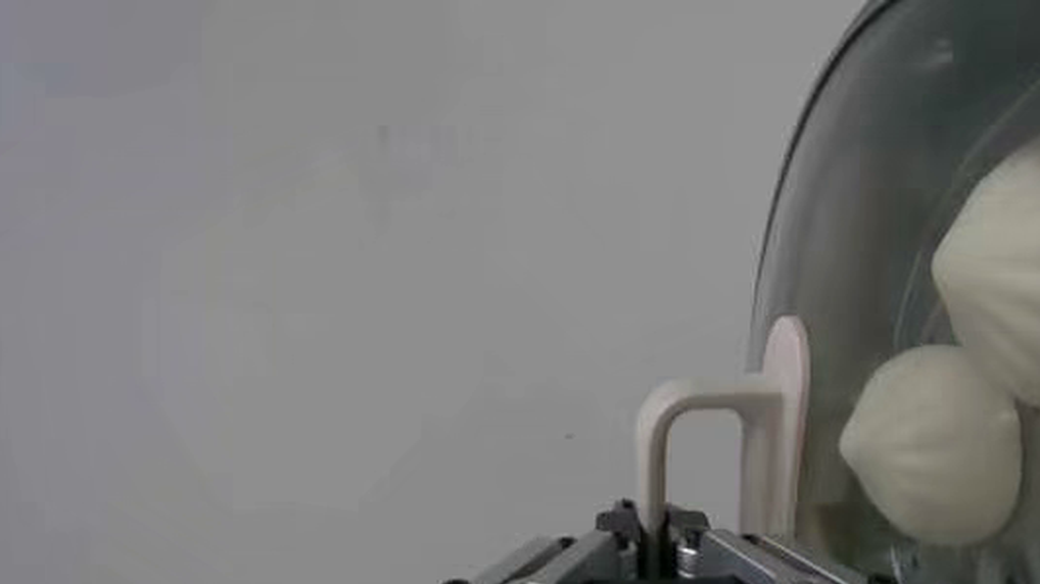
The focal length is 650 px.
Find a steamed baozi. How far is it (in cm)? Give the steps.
Location: (929, 441)
Endpoints: (869, 378), (1008, 516)
Span in the image = sqrt((1008 - 869)^2 + (516 - 378)^2) = 196 px
True span: about 7.5 cm
Distance from the camera = focal length * true span / span in the image = 650 * 7.5 / 196 = 24.9 cm
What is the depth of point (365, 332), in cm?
49.3
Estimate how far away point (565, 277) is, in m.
0.49
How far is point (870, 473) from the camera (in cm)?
26.4
